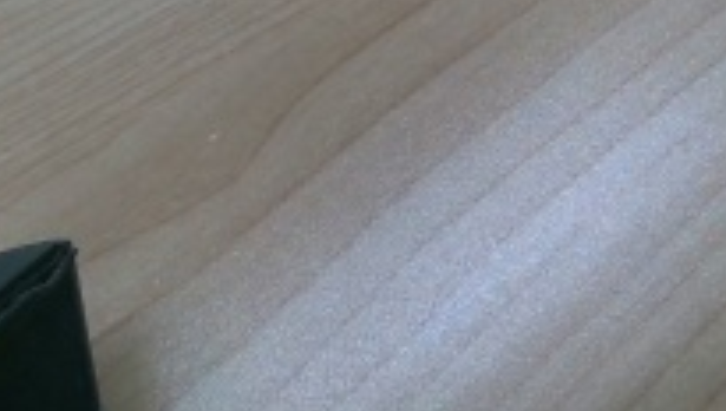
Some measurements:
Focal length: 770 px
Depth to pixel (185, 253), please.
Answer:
About 10.7 cm.
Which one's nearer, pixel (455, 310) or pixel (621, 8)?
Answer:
Pixel (455, 310).
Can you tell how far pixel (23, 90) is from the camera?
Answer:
About 12.1 cm.
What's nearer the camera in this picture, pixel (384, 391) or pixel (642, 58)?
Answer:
Pixel (384, 391).
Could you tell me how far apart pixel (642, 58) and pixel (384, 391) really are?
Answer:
About 6.5 cm.
